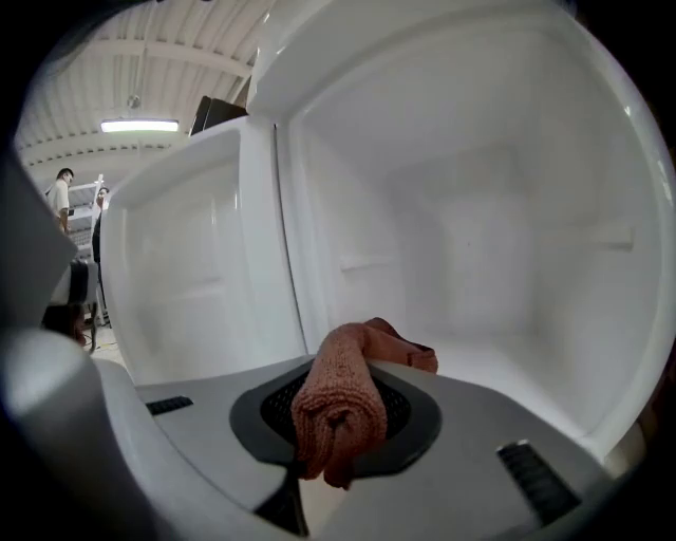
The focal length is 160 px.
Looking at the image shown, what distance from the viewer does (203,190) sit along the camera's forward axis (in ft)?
0.460

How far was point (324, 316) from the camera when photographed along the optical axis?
0.127 metres

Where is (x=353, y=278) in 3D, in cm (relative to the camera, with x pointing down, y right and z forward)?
(0.8, 1.4, 15.4)

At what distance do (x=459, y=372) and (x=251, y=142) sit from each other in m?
0.391

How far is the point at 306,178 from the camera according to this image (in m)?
0.119

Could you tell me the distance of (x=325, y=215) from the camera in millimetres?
132

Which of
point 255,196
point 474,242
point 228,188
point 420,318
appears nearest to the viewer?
point 255,196

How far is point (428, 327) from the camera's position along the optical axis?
0.218 m

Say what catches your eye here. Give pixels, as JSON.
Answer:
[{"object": "rolled cloth", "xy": [341, 402]}]

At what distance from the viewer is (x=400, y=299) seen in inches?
8.79

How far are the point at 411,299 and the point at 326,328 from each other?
15.7 centimetres

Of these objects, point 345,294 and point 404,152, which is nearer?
point 345,294

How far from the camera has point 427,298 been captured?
0.713 feet

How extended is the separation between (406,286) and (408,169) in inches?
6.99

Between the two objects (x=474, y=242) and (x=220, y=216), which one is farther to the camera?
(x=474, y=242)

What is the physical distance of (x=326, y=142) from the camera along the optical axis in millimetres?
135

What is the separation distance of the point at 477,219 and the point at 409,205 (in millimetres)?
98

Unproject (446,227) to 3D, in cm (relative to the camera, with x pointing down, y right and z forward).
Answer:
(-5.9, 14.8, 19.3)
